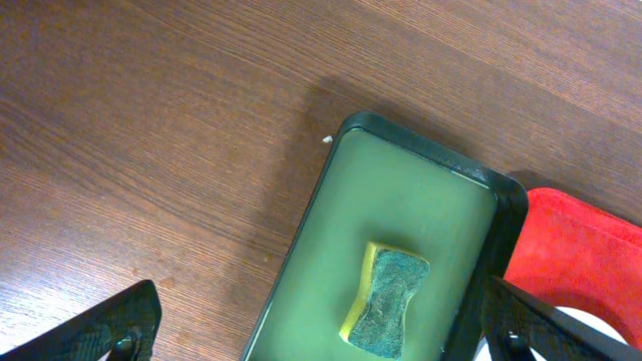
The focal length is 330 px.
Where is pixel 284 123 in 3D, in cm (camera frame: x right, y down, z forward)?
(-3.8, -5.6, 31.5)

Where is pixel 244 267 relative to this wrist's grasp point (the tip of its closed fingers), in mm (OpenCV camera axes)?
(-73, 46, 207)

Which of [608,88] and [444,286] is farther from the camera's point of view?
[608,88]

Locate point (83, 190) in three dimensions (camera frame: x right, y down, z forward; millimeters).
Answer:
(-216, 8, 291)

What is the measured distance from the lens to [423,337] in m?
0.31

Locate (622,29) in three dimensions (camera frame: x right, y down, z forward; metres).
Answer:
(0.340, -0.173, 0.368)

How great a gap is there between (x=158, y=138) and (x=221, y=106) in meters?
0.06

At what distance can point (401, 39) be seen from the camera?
33.6cm

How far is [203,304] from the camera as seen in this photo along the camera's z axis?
0.969ft

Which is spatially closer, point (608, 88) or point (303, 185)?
point (303, 185)

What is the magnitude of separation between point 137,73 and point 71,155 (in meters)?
0.10

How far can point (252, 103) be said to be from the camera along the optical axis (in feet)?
1.03

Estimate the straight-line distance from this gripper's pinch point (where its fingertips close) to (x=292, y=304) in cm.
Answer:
22.2

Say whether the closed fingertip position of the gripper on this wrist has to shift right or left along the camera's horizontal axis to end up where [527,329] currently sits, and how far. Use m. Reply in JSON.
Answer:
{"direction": "right", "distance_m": 0.048}

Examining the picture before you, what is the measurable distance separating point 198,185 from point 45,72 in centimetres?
17.2

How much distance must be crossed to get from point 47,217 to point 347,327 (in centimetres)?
28.5

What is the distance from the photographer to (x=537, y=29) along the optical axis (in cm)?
35.6

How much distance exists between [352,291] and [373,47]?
243mm

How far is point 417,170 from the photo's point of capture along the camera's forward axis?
0.32m

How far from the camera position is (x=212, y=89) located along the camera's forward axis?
310 millimetres

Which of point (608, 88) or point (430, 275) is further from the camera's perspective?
point (608, 88)

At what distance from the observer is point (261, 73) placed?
1.038 ft

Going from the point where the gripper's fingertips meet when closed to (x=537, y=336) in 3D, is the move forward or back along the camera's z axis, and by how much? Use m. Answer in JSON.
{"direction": "back", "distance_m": 0.024}

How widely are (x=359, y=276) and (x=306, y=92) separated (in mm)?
185

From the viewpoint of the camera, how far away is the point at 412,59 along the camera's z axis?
336 millimetres
